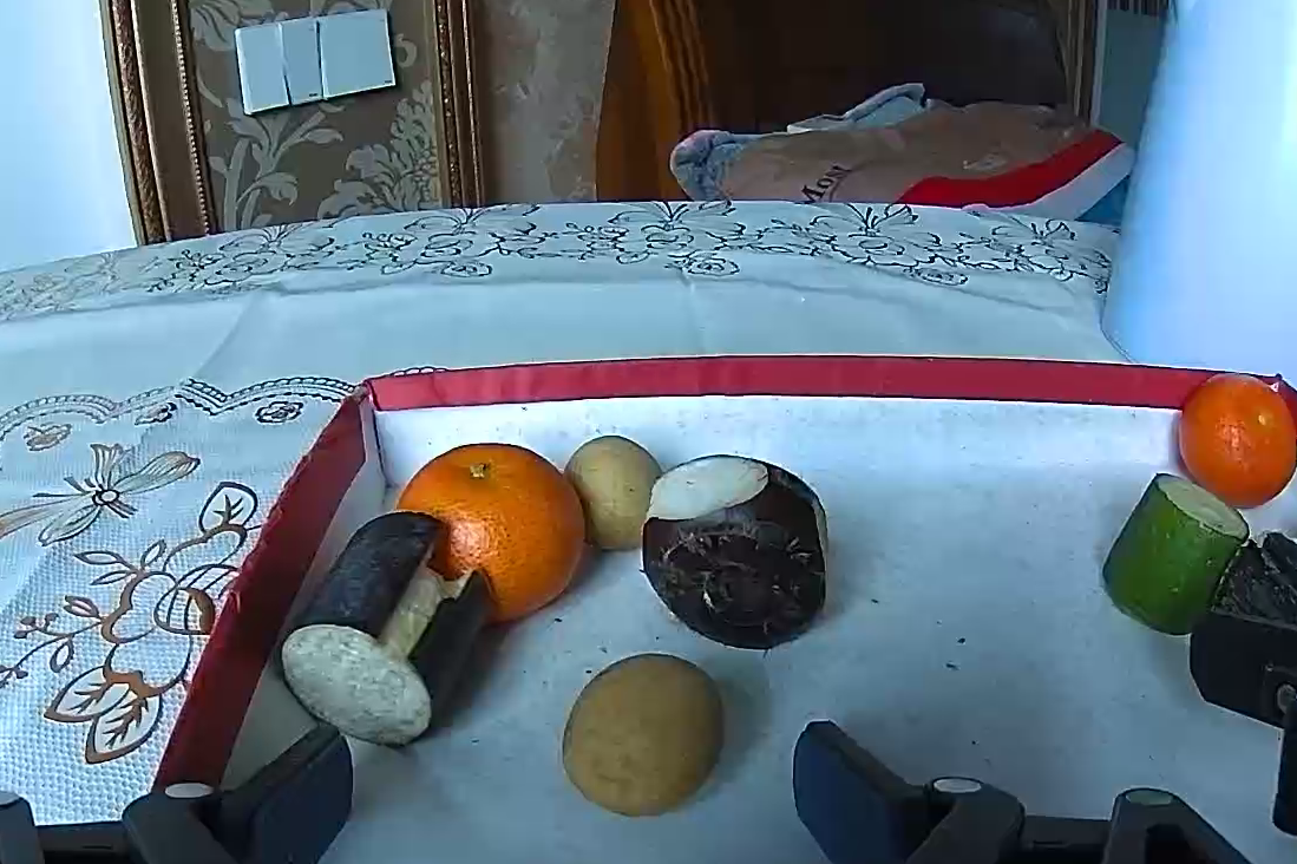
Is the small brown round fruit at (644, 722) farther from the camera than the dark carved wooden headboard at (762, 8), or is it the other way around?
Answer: Between the small brown round fruit at (644, 722) and the dark carved wooden headboard at (762, 8), the object deeper in the scene is the dark carved wooden headboard.
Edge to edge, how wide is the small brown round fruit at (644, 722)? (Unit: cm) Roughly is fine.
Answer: In reality, the small brown round fruit at (644, 722) is 3 centimetres wide.
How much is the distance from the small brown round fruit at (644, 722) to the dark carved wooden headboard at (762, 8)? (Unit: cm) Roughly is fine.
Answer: The straight-line distance between the small brown round fruit at (644, 722) and the dark carved wooden headboard at (762, 8) is 127 centimetres.
